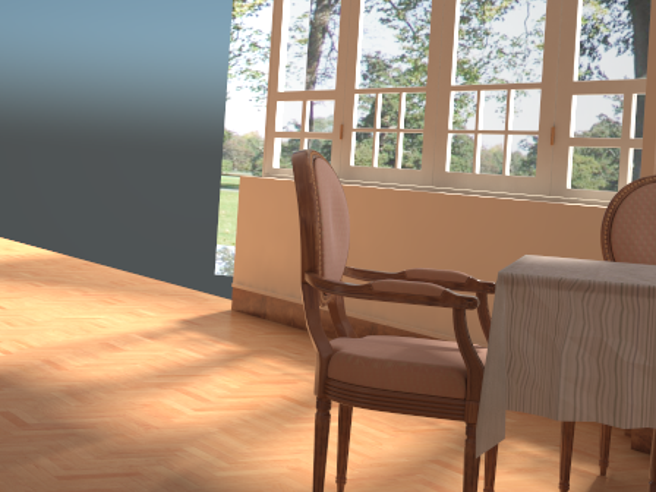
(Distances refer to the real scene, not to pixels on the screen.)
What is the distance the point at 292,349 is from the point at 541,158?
1.52 metres

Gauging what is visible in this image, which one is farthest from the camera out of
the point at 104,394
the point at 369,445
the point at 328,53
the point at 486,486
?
the point at 328,53

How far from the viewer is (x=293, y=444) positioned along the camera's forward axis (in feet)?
13.7

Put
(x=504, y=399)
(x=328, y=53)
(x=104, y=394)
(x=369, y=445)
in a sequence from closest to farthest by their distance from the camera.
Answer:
(x=504, y=399)
(x=369, y=445)
(x=104, y=394)
(x=328, y=53)

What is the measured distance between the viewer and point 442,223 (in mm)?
6051

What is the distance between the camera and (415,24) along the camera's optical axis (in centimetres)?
654

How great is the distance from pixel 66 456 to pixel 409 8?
354 centimetres

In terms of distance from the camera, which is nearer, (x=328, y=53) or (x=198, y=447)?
(x=198, y=447)

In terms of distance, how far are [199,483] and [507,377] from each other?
1038mm

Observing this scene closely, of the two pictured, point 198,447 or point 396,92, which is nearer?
point 198,447

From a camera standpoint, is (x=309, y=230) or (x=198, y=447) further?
(x=198, y=447)

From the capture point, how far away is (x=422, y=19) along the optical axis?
21.3 feet

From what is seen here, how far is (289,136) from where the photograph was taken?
24.8 feet

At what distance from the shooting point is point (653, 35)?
471 centimetres

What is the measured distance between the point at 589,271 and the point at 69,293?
5.29 metres

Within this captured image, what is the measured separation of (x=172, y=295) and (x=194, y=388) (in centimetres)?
335

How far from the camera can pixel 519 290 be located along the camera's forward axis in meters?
2.94

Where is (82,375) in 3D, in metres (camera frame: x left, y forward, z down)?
(0.97, 5.12, 0.51)

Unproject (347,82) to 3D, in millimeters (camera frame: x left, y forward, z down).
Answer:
(-106, 7026, -884)

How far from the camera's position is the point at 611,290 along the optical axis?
2896 mm

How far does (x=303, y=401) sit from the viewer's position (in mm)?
4945

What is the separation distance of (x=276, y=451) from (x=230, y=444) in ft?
0.50

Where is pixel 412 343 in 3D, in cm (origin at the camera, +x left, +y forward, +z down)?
(-22, 352, 26)
